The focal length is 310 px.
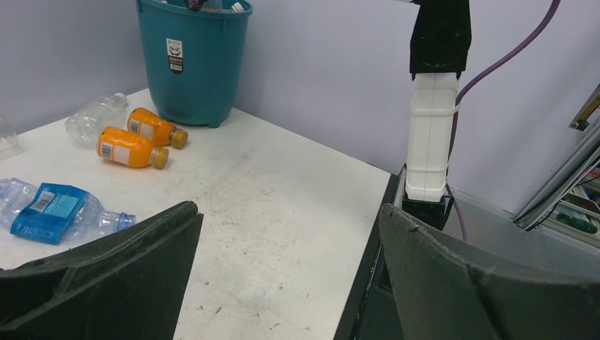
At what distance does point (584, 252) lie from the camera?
69.5cm

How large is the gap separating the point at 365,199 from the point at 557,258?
43.4 centimetres

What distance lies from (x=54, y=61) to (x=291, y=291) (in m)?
0.65

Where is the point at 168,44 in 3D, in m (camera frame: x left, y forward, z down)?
(0.255, 0.595, -0.253)

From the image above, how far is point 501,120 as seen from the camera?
26.25 inches

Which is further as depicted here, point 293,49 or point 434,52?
point 293,49

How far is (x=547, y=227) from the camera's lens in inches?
29.12

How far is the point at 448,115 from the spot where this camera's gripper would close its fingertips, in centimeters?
32.6

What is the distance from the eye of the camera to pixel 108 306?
0.08 metres

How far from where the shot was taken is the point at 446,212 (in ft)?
1.54

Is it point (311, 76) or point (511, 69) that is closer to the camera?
point (511, 69)

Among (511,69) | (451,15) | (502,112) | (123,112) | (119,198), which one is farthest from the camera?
(123,112)

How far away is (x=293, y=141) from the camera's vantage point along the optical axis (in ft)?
2.60

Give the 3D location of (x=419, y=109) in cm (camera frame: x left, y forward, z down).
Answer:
(-15.8, 39.7, -8.4)

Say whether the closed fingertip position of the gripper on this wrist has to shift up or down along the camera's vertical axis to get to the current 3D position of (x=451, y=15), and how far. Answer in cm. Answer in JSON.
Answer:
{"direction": "up", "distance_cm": 18.7}

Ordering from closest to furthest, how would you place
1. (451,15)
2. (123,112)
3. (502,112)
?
(451,15) < (502,112) < (123,112)

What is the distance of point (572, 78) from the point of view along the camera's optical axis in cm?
58.2

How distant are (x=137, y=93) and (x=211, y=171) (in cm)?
36.8

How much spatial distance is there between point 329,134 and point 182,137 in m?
0.39

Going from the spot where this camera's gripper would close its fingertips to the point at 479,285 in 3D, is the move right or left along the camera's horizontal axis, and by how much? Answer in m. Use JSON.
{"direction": "right", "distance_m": 0.044}

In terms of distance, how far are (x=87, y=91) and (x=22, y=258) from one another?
0.44 meters

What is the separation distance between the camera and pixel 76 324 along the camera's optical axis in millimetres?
68

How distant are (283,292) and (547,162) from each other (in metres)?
0.64

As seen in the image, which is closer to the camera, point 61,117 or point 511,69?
point 511,69

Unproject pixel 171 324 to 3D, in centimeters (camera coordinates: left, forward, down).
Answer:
(4.9, 11.7, 5.8)

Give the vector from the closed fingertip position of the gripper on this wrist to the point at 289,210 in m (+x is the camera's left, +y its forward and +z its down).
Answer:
(0.013, 0.445, 0.054)

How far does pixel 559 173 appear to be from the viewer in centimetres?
63.4
